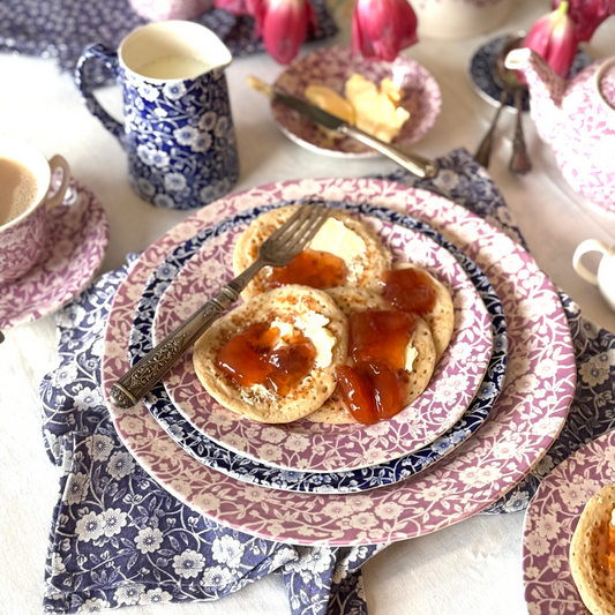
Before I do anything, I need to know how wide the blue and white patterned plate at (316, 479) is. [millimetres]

200

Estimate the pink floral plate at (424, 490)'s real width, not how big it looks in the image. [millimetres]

252

